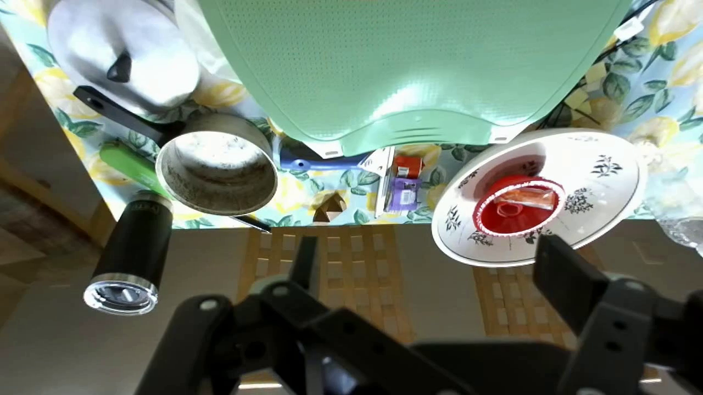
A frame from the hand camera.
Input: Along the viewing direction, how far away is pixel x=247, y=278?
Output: Approximately 83.4 cm
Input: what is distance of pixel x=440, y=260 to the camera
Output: Approximately 149.6 cm
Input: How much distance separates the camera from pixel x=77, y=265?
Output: Approximately 131.9 cm
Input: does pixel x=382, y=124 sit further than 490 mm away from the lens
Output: No
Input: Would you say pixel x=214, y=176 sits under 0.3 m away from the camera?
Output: No
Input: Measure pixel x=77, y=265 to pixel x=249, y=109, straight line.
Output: Approximately 113.7 cm
